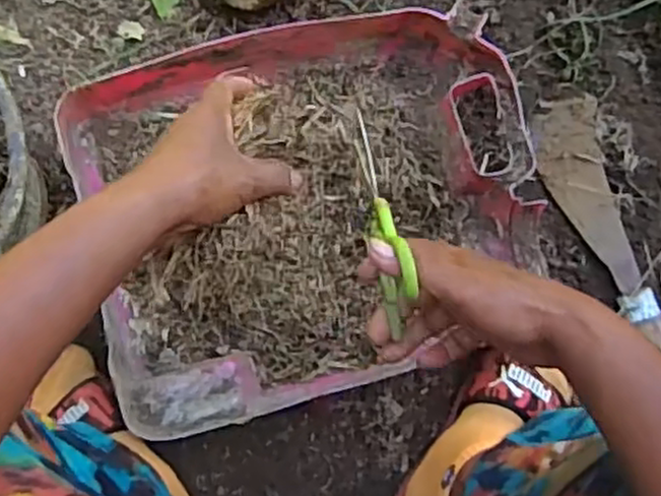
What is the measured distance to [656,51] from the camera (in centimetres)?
81.5

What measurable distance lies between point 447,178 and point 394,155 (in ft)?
0.193

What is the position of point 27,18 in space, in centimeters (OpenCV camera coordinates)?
(-33.0, -25.0, 82.0)

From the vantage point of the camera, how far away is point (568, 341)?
43.2 cm

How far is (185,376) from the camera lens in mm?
716

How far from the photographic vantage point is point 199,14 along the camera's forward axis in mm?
829

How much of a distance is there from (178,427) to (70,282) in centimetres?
34.6

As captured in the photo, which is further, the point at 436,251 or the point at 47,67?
the point at 47,67

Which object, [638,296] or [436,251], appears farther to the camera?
[638,296]

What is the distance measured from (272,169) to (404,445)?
15.19 inches

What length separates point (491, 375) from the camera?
2.376ft

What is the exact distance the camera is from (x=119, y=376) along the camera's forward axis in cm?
67.0

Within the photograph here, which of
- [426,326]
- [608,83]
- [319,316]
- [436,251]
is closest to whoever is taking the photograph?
[436,251]

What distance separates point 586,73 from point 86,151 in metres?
0.527

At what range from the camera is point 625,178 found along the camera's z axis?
802 millimetres

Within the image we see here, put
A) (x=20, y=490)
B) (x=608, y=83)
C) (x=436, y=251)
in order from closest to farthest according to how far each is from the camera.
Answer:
(x=20, y=490), (x=436, y=251), (x=608, y=83)

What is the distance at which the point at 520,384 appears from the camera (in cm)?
71.6

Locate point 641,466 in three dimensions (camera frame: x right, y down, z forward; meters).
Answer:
(0.164, 0.115, 0.402)

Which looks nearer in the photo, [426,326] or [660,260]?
[426,326]

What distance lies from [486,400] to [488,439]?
4.3 centimetres

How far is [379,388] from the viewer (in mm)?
770

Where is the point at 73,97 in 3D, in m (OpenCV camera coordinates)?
(-0.240, -0.141, 0.701)

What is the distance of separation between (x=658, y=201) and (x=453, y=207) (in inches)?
8.56
